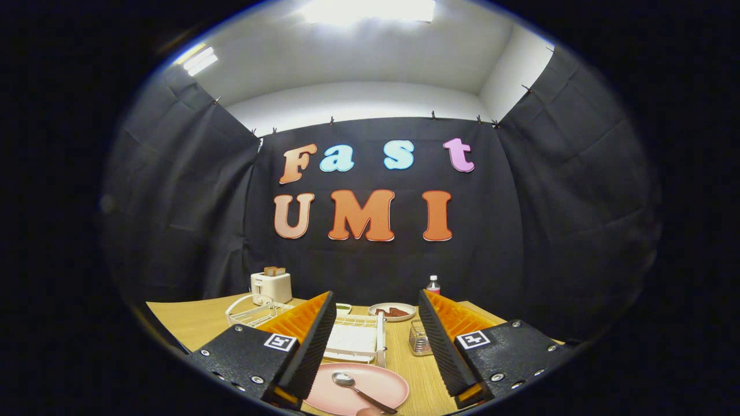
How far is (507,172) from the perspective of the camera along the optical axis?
0.927m

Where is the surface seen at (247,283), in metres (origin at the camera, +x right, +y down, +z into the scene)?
(-0.791, 0.485, 0.905)

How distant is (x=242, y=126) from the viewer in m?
1.039

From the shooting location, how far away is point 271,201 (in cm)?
107.2

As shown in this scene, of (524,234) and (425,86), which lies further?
(425,86)

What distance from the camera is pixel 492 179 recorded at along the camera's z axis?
937mm

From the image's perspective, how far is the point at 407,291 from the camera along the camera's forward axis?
2.760 ft

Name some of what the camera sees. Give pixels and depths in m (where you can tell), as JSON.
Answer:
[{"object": "white wire rack", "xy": [250, 312]}, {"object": "metal spoon", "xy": [358, 390]}, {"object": "wooden desk", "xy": [191, 323]}, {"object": "white dish rack", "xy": [355, 338], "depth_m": 0.428}, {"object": "white toaster", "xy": [272, 286], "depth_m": 0.602}, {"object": "pink cap", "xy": [433, 284], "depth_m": 0.674}]

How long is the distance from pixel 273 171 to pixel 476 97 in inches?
97.70

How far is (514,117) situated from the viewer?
35.59 inches

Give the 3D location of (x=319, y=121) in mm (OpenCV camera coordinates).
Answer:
(-503, -980, 1469)

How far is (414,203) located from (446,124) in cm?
73.5

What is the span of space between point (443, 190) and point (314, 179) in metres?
0.743

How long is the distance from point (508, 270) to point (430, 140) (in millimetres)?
1002

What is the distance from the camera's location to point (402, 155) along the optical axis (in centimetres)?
105.9

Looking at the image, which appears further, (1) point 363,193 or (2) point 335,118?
(2) point 335,118

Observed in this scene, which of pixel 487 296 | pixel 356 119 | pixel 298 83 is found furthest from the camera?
pixel 298 83

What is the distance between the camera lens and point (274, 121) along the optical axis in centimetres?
165.9
